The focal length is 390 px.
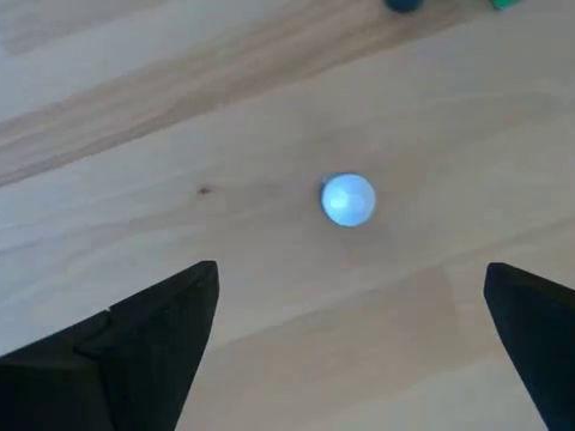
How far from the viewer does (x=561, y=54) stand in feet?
0.51

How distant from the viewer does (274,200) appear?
16.4 centimetres

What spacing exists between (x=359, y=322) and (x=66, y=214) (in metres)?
0.13

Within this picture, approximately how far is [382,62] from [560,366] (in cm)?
12.7

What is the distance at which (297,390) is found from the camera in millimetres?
171

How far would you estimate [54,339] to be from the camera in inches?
2.61

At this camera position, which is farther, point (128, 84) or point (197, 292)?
point (128, 84)

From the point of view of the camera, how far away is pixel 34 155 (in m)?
0.17

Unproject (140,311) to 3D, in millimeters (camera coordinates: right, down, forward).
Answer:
(-28, 18, 76)

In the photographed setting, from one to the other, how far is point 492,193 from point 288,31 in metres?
0.11

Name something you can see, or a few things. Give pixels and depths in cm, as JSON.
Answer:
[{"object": "white cap", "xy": [349, 200], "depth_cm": 12.3}]

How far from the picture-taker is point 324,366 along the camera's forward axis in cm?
17.0

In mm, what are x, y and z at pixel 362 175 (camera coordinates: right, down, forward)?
(32, -17, 163)

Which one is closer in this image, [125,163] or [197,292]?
[197,292]

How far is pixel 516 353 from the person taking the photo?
89 millimetres

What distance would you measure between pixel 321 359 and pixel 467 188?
98 millimetres

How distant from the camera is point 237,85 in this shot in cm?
16.1
